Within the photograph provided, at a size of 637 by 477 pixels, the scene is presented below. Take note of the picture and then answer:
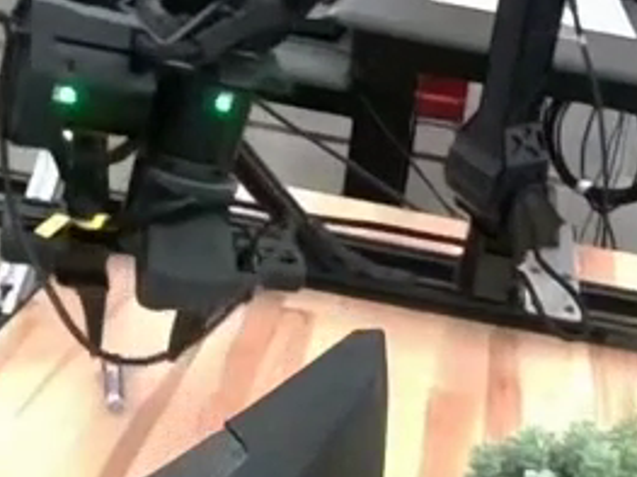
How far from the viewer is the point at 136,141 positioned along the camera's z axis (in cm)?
45.7

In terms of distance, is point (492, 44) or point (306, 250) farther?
point (306, 250)

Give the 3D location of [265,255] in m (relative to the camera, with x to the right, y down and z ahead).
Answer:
(-0.033, 0.011, 0.543)

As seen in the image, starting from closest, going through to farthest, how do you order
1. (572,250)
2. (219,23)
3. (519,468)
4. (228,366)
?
(519,468), (219,23), (228,366), (572,250)

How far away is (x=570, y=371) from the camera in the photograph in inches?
24.84

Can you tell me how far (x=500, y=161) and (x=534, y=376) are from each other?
0.580 ft

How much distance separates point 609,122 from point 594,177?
0.469 feet

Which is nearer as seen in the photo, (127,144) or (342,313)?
(127,144)

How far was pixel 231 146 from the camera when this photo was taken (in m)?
0.468

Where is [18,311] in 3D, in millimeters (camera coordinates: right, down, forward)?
(-225, 55, 645)

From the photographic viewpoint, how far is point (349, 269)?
689 millimetres

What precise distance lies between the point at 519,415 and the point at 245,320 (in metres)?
0.232

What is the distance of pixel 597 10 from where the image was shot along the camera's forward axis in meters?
1.099

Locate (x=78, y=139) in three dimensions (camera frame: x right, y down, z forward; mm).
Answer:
(-124, -52, 439)

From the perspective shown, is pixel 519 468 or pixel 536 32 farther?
pixel 536 32

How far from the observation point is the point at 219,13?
0.427 m

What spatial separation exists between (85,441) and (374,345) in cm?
47.5

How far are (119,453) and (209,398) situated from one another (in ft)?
0.240

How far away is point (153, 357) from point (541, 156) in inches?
13.15

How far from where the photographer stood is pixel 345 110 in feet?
3.335

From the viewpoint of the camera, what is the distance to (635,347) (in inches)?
25.88

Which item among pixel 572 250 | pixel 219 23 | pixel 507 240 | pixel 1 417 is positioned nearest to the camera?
pixel 219 23

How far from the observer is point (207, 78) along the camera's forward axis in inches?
17.18
